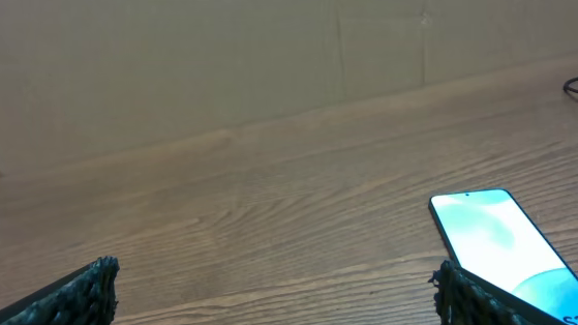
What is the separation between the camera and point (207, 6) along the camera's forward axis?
0.53 m

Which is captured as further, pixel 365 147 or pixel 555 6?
pixel 555 6

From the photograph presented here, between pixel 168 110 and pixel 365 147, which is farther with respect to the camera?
pixel 168 110

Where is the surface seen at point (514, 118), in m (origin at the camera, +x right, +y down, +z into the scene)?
(0.311, -0.061, 0.468)

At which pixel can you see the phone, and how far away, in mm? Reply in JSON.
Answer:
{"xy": [508, 248], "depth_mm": 278}

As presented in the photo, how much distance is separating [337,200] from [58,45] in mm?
506

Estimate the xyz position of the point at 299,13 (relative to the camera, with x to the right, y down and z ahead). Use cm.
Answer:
(1.7, -24.2, 54.5)

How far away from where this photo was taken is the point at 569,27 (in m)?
0.60

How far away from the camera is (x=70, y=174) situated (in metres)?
0.58

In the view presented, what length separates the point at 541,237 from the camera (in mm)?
281

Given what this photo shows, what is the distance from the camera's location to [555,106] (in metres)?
0.47

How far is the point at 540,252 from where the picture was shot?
270 millimetres

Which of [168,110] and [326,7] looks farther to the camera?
[168,110]

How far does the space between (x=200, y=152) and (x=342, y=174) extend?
0.826 ft

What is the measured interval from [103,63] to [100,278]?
56.2cm

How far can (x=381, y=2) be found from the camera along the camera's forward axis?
0.55 meters

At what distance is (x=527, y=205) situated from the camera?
326 millimetres

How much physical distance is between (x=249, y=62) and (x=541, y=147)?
43.2 centimetres
